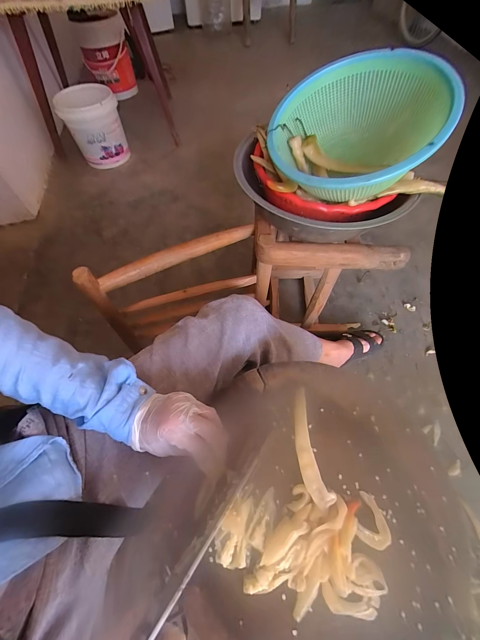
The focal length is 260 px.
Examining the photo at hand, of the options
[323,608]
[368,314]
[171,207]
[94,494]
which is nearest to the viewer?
[323,608]

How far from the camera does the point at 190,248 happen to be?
555 mm

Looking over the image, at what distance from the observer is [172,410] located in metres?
0.318

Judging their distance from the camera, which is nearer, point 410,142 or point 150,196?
point 410,142

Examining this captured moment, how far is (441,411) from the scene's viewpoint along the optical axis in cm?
73.1

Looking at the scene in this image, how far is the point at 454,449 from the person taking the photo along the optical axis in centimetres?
68.2

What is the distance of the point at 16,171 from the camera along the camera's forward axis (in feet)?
3.522

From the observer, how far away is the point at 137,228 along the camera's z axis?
1135mm

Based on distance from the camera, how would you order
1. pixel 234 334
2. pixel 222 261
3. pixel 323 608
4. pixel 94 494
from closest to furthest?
pixel 323 608
pixel 94 494
pixel 234 334
pixel 222 261

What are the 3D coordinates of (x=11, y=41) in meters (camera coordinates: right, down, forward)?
(-0.798, -0.974, 0.925)

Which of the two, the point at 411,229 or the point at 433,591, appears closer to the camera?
the point at 433,591

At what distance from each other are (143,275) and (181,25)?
2.546m

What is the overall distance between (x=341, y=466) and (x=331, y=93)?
66.0cm

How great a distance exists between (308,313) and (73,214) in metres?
1.046

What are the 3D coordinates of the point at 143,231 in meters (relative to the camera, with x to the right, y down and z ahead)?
(-0.419, -0.385, 1.148)

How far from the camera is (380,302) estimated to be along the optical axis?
3.004ft

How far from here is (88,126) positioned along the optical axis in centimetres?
112.0

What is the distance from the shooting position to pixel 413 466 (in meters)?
0.341

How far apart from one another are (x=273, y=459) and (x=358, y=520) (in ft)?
0.377

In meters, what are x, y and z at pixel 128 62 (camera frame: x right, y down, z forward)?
(-0.606, -1.395, 1.432)

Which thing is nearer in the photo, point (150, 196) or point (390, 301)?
point (390, 301)

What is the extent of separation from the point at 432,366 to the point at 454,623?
0.675 meters

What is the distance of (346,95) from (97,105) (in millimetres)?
1072
